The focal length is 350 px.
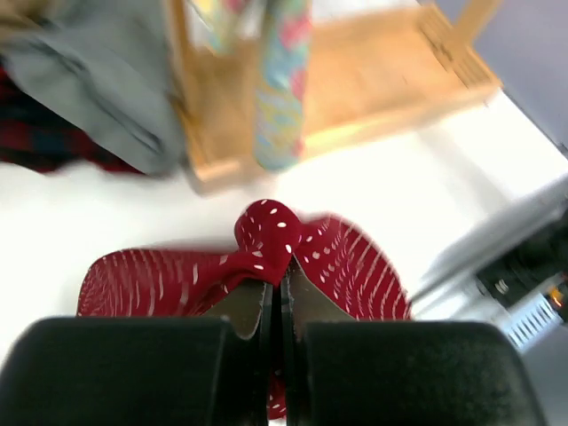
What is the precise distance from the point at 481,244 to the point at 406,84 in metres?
0.338

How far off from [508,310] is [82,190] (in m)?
0.635

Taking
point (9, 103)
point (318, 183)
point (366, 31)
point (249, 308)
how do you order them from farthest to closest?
point (366, 31) → point (318, 183) → point (9, 103) → point (249, 308)

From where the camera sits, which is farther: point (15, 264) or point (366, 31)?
point (366, 31)

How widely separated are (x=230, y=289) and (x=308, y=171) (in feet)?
1.526

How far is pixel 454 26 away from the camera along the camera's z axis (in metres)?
0.638

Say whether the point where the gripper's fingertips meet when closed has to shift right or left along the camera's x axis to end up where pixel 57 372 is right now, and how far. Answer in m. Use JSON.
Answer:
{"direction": "left", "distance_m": 0.019}

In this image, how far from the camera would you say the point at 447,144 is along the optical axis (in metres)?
0.626

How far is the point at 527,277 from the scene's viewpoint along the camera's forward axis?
1.685 ft

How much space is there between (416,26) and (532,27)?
21.2 centimetres

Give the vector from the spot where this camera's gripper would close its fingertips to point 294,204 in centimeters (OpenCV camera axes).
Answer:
(1.5, -3.7, 37.9)

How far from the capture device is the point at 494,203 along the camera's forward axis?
58.2 centimetres

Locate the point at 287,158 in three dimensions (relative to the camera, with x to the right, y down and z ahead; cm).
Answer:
(0.3, -6.7, 40.2)

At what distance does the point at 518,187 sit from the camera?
1.983 ft

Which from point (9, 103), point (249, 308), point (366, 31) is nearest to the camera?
point (249, 308)

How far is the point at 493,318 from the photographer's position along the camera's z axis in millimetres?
488

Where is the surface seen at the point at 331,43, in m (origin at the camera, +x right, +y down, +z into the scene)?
(0.088, -0.328, 0.655)

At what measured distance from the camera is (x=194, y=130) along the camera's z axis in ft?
1.618

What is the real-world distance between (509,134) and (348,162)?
1.129ft

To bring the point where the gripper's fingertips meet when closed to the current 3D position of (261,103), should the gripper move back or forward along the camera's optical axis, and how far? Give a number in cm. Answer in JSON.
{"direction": "forward", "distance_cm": 20.2}

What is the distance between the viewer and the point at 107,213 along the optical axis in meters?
0.480

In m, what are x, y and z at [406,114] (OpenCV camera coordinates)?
(0.200, -0.167, 0.567)

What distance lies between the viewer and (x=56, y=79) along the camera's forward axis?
41.6 centimetres

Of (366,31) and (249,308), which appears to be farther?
(366,31)

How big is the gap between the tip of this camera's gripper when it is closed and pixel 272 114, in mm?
240

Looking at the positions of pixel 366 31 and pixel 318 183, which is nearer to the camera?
pixel 318 183

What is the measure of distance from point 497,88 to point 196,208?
0.574 m
